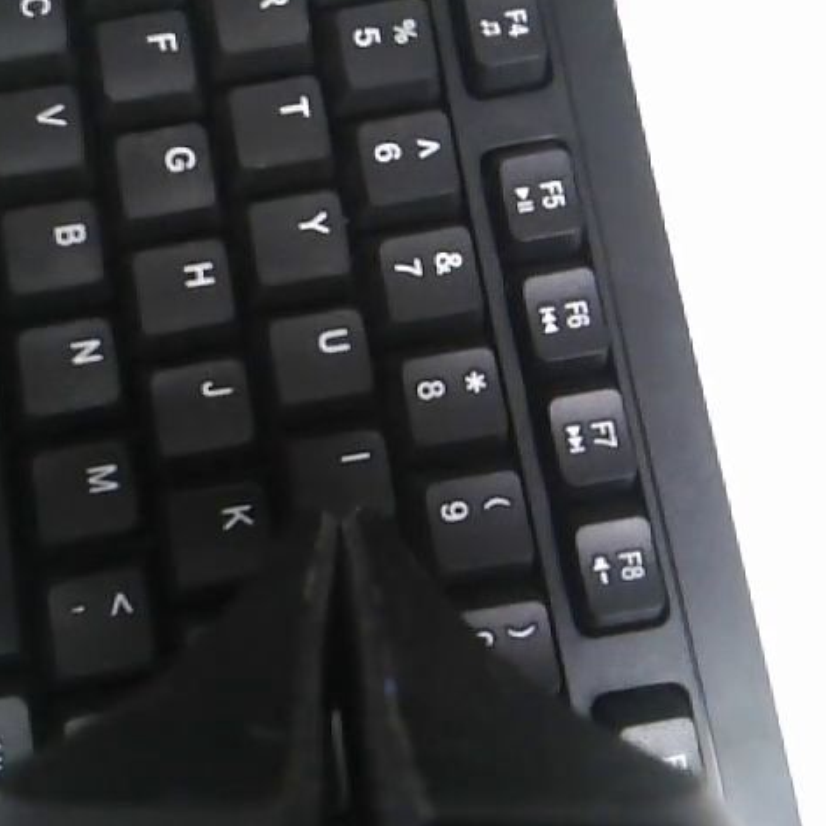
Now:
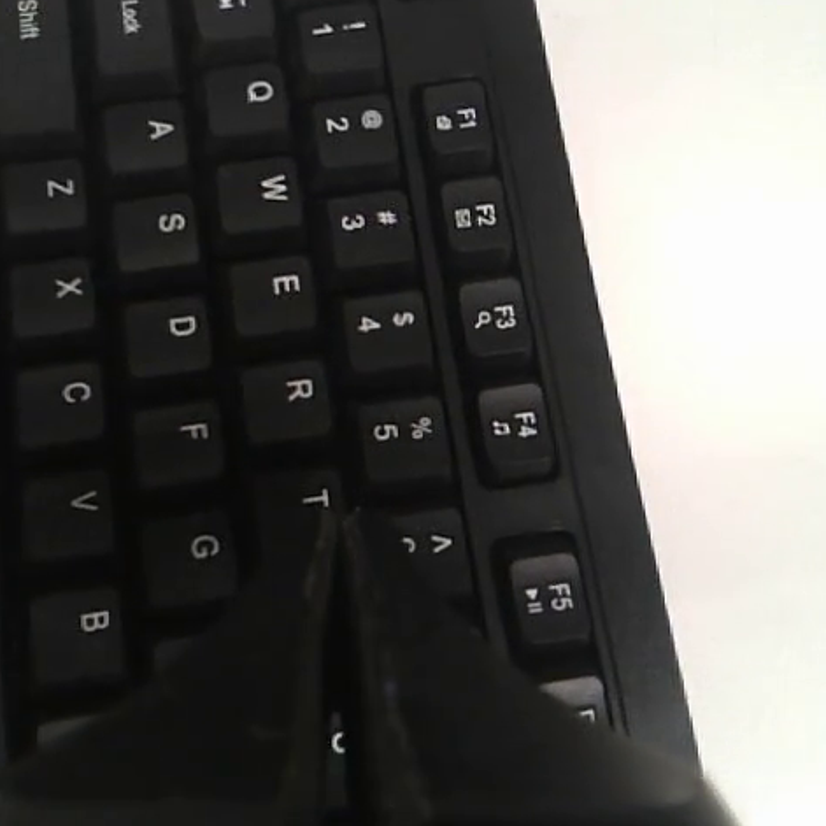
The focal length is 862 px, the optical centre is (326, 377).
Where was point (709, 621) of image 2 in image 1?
[707, 251]
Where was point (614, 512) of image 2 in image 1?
[610, 117]
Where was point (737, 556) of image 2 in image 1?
[737, 186]
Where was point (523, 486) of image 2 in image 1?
[514, 93]
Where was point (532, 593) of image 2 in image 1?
[523, 192]
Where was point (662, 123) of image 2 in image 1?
out of view
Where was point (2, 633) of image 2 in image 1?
out of view
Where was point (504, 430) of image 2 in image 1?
[493, 29]
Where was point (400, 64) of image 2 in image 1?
out of view
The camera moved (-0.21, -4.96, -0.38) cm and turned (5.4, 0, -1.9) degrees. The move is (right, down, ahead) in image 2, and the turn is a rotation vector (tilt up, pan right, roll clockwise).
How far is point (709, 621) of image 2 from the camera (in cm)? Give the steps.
Same point in image 1: (707, 251)
Lens distortion: small
Without the rotation = (707, 251) rotated by (-5.4, 0, 1.9) degrees = (706, 346)
Shift in y = 346 − 621 = -275 px
Pixels from centre = 346 − 377 = -31 px
Depth = (focal length × move down − pixels from centre × move ahead) / shift = (862 × (-4.96) − (-31) × (-0.38)) / (-275) = (-4275.52 − 11.78) / (-275) = -4287.3 / (-275) = 15.6 cm
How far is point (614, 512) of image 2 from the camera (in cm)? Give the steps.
Same point in image 1: (610, 117)
Lens distortion: small
Without the rotation = (610, 117) rotated by (-5.4, 0, 1.9) degrees = (610, 213)
Shift in y = 213 − 512 = -299 px
Pixels from centre = 213 − 377 = -164 px
Depth = (focal length × move down − pixels from centre × move ahead) / shift = (862 × (-4.96) − (-164) × (-0.38)) / (-299) = (-4275.52 − 62.32) / (-299) = -4337.84 / (-299) = 14.5 cm
